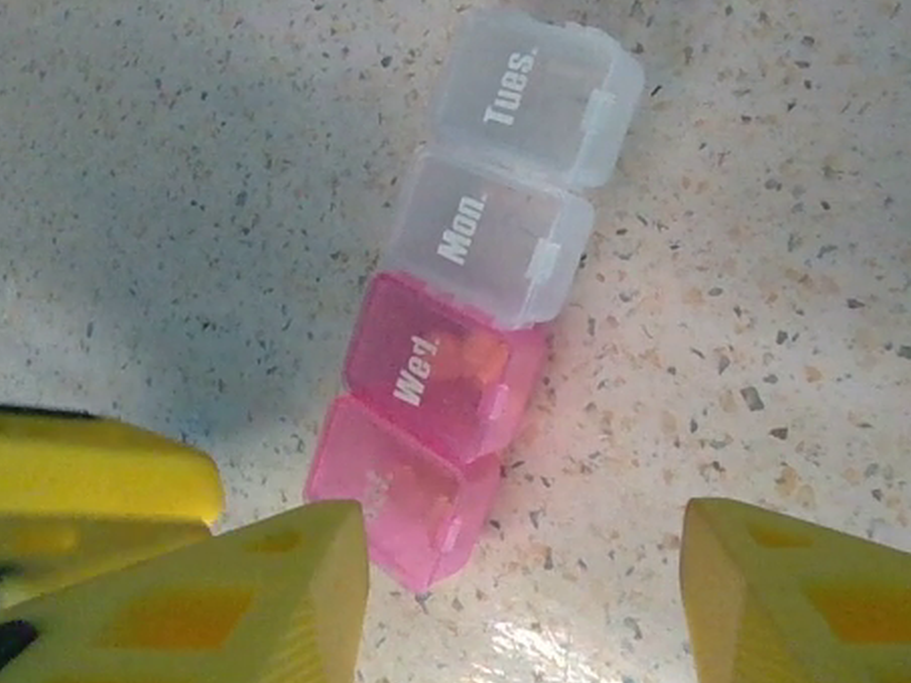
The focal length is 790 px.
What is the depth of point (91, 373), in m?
0.26
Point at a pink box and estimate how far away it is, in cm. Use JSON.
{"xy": [424, 500], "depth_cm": 15.7}
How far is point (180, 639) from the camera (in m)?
0.07
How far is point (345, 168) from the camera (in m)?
0.21
